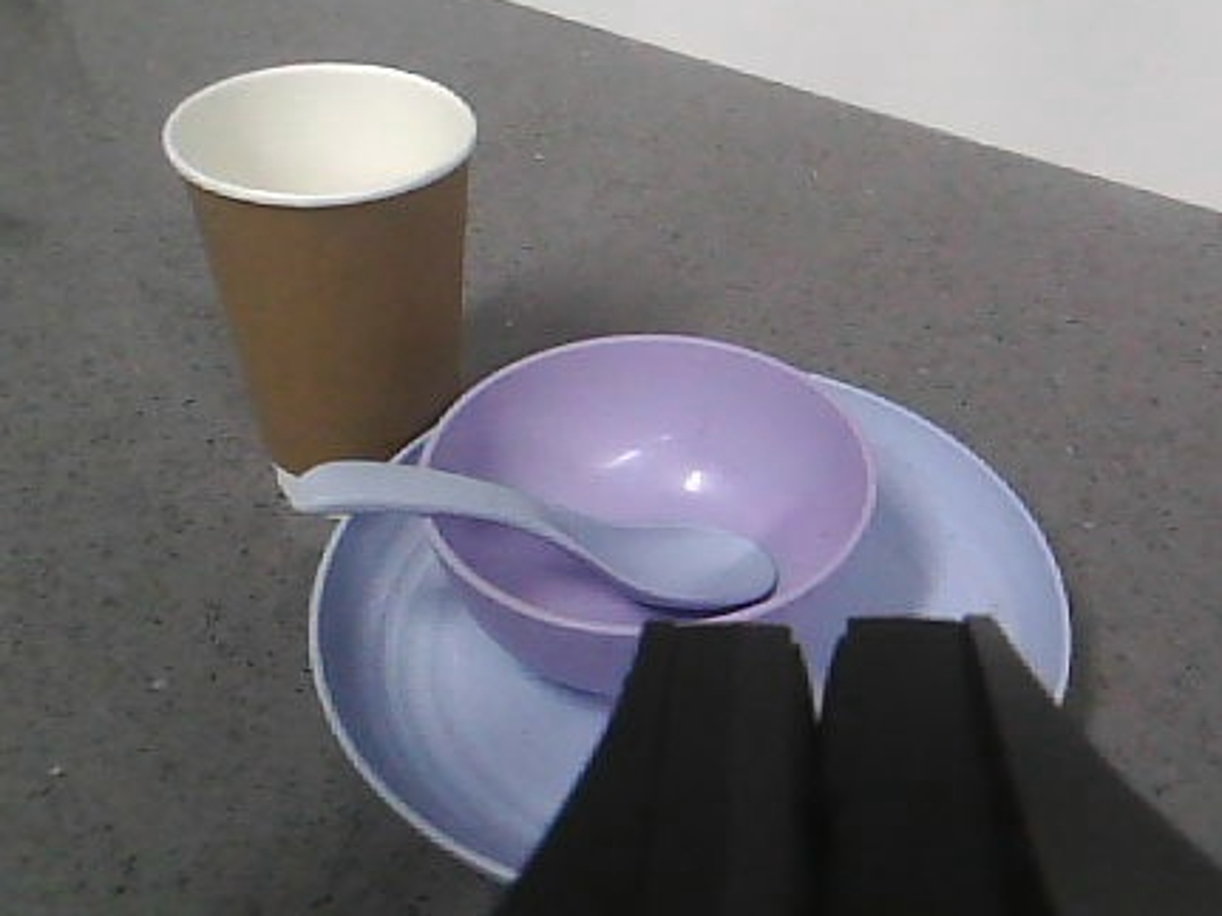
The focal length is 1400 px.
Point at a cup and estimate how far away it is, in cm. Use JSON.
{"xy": [321, 168], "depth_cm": 46.7}
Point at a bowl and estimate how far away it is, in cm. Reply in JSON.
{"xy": [650, 423], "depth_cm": 47.3}
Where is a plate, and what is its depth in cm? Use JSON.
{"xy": [460, 735], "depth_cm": 39.2}
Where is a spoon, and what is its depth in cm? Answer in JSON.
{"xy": [667, 565], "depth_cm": 44.5}
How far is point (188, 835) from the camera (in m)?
0.368
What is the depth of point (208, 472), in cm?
48.4
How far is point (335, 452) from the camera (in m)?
0.457
